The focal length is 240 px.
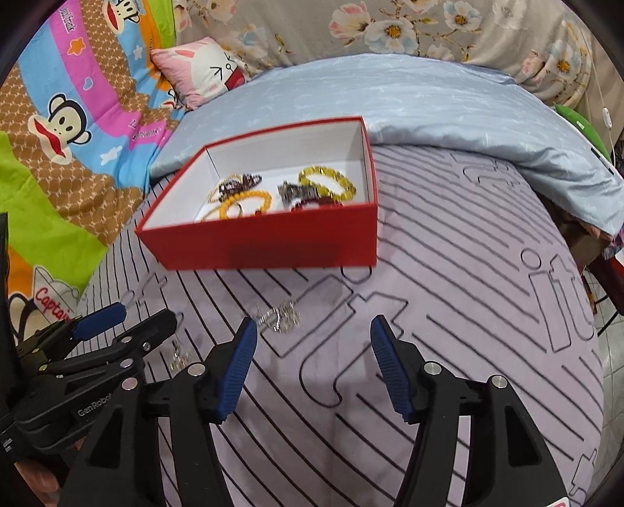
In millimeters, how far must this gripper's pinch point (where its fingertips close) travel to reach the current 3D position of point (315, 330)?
44

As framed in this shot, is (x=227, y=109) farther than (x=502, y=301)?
Yes

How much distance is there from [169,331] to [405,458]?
173mm

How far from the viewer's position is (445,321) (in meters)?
0.153

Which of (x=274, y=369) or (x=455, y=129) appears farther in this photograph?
(x=455, y=129)

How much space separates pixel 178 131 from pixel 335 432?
2.367 feet

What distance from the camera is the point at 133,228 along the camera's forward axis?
32.0 cm

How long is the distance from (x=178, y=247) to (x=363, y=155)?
0.805ft

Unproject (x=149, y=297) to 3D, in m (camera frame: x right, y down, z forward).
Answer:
(-0.182, 0.039, 0.223)

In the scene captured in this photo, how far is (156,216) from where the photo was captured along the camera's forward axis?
0.222 meters

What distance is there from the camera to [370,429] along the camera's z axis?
0.122m

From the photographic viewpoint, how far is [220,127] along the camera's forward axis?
419mm

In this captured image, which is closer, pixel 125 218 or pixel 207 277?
pixel 207 277

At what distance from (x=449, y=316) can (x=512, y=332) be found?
57 millimetres

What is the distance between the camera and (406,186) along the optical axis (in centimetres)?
24.8

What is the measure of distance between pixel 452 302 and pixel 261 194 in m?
0.237

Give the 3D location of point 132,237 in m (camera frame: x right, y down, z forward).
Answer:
(-0.288, -0.041, 0.305)

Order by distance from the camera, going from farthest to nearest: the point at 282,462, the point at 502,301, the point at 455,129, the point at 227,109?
the point at 227,109 → the point at 455,129 → the point at 502,301 → the point at 282,462

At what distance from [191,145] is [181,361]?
41.0 centimetres

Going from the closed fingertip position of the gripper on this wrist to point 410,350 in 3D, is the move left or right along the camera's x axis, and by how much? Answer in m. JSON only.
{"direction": "right", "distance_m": 0.038}

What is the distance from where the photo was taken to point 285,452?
0.121m

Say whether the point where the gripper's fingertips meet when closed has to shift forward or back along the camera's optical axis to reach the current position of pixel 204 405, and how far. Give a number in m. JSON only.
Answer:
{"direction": "back", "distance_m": 0.071}

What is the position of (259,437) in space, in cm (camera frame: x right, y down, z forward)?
(-3.6, 11.8, 13.0)

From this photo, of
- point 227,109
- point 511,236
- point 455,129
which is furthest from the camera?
point 227,109

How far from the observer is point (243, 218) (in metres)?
0.164

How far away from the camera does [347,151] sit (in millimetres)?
294

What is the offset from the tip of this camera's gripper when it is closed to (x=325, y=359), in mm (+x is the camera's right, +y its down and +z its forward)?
(7, 30, 28)
